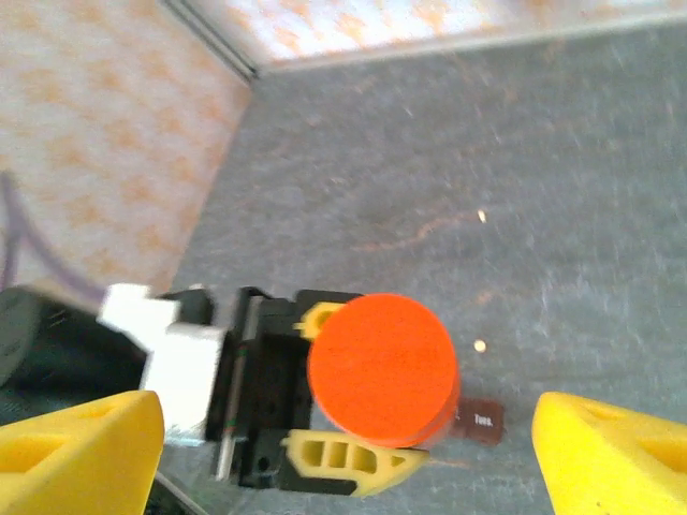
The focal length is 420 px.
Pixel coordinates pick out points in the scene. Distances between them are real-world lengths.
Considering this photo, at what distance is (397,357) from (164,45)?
0.81m

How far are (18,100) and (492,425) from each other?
2.436 ft

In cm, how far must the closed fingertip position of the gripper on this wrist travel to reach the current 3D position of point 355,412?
4.3

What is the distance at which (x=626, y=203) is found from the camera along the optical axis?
0.41m

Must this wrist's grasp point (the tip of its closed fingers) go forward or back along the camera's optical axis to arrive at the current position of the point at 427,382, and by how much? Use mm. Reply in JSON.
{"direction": "forward", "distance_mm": 40}

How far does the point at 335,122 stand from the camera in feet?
2.19

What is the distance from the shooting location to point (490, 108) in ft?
1.74

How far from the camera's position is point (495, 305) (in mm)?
444

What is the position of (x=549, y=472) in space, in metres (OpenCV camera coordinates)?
(0.042, 0.046, 0.087)

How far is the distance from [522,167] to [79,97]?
0.66 meters

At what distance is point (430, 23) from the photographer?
0.61m

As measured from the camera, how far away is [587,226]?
0.42 metres

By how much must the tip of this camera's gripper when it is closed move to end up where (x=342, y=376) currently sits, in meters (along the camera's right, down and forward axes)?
(-0.002, 0.005, 0.045)

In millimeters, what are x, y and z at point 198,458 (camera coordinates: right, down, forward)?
(-208, 285, 580)

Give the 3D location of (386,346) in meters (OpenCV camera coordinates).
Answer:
(0.013, 0.031, 0.140)

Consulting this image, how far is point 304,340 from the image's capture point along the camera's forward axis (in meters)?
0.22

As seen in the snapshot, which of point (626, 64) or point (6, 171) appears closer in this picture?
point (626, 64)

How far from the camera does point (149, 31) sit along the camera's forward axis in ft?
2.38

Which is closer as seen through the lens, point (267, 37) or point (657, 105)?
point (657, 105)

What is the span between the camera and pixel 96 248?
70.9cm

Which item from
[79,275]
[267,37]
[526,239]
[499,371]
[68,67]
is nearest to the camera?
[499,371]

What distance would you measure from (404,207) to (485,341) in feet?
0.66

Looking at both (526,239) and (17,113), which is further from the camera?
(17,113)

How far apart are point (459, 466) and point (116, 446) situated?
405mm

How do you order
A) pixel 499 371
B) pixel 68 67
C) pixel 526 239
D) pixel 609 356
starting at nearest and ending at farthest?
pixel 609 356, pixel 499 371, pixel 526 239, pixel 68 67

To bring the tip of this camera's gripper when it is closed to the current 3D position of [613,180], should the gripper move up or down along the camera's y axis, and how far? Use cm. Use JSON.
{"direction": "up", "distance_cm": 11.0}

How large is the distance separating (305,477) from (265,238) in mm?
504
